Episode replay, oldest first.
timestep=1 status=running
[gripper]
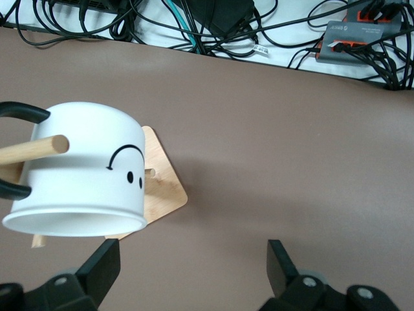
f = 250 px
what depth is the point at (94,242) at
about 17.6 inches
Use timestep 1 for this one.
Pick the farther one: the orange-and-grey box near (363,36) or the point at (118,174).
the orange-and-grey box near (363,36)
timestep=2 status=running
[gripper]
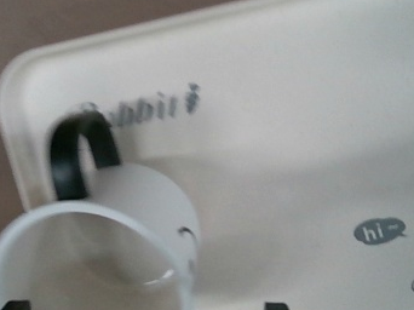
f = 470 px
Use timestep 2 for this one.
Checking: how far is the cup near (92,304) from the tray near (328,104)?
about 6.7 inches
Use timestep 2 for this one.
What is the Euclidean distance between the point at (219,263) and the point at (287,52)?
about 5.1 inches
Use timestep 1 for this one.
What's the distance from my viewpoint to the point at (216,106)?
about 18.3 inches
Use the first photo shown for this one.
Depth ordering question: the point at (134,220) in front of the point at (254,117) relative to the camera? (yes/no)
yes
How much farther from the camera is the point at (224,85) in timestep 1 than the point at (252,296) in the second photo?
7.0 inches
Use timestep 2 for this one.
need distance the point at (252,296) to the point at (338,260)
about 2.2 inches
